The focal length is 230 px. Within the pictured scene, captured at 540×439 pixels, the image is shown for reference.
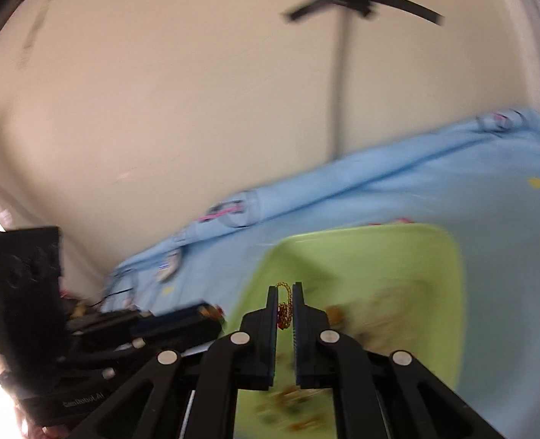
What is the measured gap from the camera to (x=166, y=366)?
0.060 m

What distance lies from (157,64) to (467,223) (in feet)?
1.432

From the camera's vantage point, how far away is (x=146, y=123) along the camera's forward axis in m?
0.328

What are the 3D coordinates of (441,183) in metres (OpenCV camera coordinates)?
(0.200, -0.046, 0.218)

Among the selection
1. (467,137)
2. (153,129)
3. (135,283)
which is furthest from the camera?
(135,283)

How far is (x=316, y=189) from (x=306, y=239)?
122mm

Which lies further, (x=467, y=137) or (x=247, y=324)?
(x=467, y=137)

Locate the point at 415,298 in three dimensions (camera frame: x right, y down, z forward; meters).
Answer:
(0.115, 0.061, 0.151)

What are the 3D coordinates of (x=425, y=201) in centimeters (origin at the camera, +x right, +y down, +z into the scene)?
(17.4, -2.3, 21.9)

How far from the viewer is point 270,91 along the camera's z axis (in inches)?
10.80

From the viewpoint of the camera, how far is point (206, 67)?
260 millimetres

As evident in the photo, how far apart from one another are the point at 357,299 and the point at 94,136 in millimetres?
527

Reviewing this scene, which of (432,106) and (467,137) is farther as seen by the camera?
(432,106)

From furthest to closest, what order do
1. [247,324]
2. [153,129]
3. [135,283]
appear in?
1. [135,283]
2. [153,129]
3. [247,324]

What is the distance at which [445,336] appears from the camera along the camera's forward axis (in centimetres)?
9.9

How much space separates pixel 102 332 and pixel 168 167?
12.60 inches

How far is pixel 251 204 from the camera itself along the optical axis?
1.208ft

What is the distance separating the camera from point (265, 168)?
35.8 cm

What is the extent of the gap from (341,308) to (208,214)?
29.2cm

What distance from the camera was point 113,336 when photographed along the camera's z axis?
129 mm

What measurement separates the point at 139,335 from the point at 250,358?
98 mm

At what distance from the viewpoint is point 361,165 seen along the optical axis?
11.05 inches

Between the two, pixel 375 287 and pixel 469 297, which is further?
pixel 375 287
